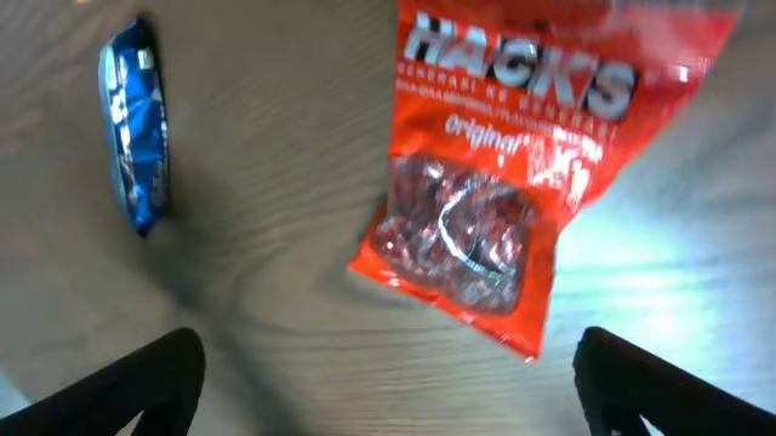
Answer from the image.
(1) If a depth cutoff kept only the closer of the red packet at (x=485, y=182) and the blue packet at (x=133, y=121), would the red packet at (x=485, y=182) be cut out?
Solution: No.
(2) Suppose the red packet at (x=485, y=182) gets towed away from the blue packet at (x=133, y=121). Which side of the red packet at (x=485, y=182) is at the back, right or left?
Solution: Left.
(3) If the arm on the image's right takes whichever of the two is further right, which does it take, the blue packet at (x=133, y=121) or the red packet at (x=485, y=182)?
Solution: The red packet.
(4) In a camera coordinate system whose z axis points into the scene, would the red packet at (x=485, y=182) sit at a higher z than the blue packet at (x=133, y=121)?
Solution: No.
